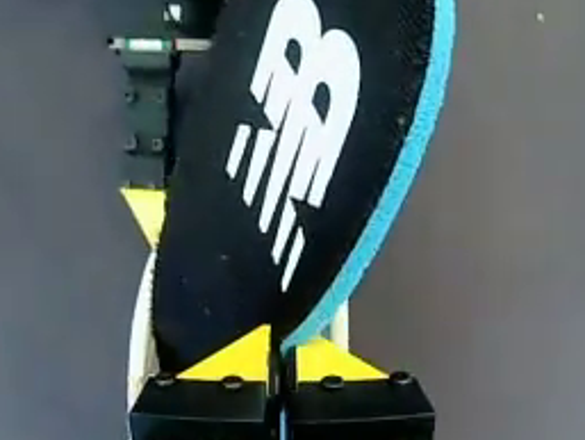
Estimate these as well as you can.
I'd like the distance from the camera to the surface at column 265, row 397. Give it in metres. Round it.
0.09 metres
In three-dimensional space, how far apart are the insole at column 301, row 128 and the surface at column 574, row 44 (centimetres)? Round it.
25 centimetres
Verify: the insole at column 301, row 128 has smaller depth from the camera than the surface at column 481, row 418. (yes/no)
Yes
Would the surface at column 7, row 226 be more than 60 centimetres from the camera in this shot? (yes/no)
No
